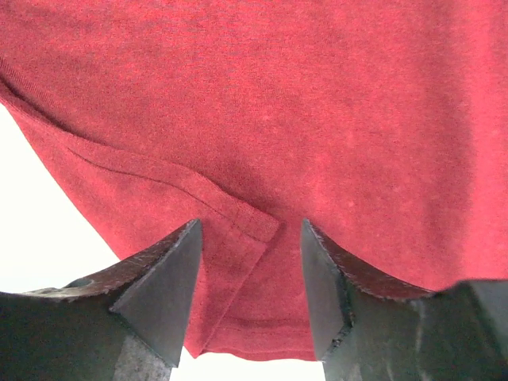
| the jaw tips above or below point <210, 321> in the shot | above |
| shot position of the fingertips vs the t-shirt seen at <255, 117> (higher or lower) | lower |
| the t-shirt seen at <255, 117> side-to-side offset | right by 3 mm |
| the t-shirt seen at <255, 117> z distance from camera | 138 mm |
